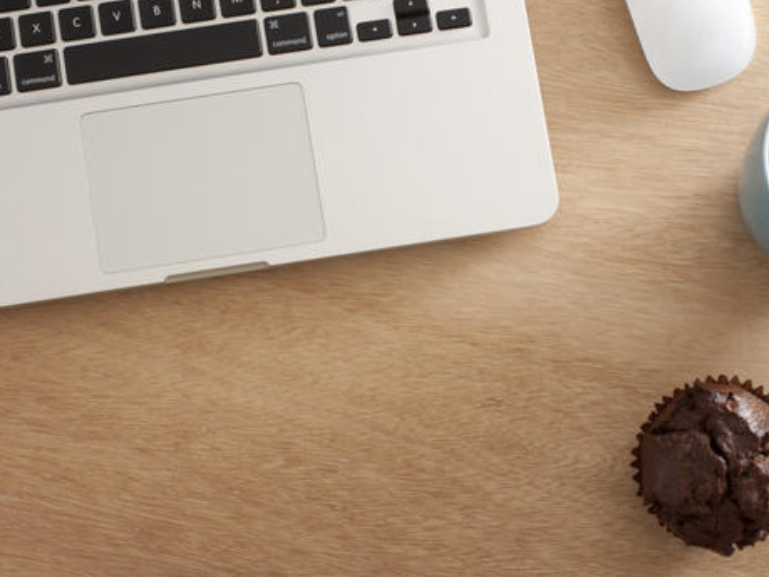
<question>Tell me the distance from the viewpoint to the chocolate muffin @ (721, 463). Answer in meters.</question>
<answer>About 0.578 metres.</answer>
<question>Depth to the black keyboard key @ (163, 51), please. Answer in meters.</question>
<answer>Its depth is about 0.624 metres.</answer>
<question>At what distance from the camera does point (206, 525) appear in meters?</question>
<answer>Somewhere near 0.630 metres.</answer>
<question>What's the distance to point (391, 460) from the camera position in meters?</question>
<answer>Maybe 0.633 metres.</answer>
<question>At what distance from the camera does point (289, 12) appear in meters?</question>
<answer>It's roughly 0.626 metres from the lens.</answer>
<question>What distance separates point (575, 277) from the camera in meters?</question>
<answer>About 0.642 metres.</answer>
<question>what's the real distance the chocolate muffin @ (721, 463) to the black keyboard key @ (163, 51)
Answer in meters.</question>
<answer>It comes to 0.311 metres.</answer>
